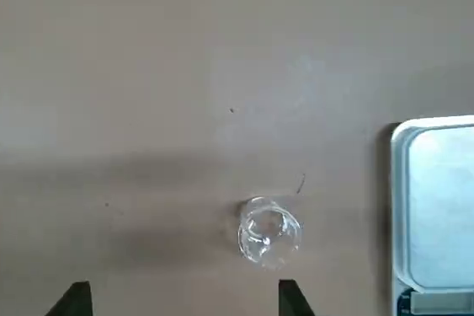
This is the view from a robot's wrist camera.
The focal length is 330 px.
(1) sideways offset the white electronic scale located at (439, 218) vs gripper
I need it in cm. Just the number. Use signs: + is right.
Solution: 20.9
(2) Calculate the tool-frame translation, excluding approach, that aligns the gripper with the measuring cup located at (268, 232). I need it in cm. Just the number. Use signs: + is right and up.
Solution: (7.0, -2.7)
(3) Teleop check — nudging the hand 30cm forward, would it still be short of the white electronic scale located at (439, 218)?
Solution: Nope.
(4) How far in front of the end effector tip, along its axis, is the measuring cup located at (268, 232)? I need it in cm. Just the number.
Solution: 16.3
